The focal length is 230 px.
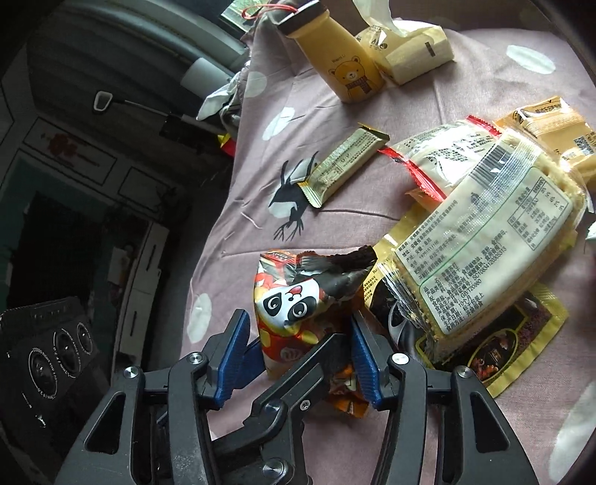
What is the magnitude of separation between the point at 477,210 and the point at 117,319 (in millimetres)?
2142

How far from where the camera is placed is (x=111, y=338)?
4.720ft

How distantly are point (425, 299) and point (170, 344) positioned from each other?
1.69m

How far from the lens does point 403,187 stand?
5.94 inches

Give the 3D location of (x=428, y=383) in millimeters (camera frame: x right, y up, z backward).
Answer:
(48, -46, -64)

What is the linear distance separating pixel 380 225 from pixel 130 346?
6.900ft

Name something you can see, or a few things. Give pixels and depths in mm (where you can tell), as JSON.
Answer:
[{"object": "clear cracker pack", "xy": [484, 253]}, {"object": "crumpled panda snack packet", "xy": [294, 298], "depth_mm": 100}]

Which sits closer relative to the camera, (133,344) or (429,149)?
(429,149)

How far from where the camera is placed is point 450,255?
0.08 metres

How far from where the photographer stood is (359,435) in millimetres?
104

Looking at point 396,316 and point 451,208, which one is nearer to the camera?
point 451,208

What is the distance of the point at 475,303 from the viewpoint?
2.72 inches

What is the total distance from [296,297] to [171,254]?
2.04 metres

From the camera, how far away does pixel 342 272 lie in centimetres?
9.8

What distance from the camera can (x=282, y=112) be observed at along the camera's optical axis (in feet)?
1.08

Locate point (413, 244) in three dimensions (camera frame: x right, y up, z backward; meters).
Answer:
(0.056, 0.005, -0.100)

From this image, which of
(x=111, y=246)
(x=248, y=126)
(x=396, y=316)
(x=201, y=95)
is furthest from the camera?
(x=111, y=246)

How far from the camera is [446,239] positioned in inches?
3.38
